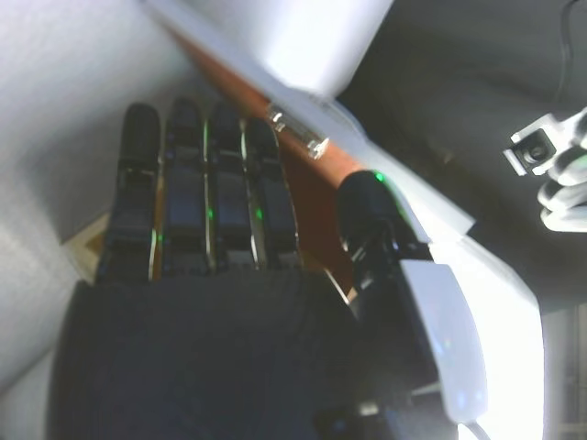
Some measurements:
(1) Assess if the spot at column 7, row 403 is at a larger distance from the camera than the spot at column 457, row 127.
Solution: No.
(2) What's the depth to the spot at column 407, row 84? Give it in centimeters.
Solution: Approximately 74.1 cm.
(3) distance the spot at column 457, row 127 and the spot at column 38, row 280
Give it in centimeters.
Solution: Approximately 86.1 cm.
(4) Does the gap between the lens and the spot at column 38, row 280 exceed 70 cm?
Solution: No.
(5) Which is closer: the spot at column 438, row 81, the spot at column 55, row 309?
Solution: The spot at column 55, row 309.
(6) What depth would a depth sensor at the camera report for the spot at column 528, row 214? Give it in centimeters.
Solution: Approximately 72.5 cm.
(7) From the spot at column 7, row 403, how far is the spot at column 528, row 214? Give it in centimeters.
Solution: Approximately 106.9 cm.
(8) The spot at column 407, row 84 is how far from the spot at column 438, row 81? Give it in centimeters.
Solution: Approximately 7.7 cm.
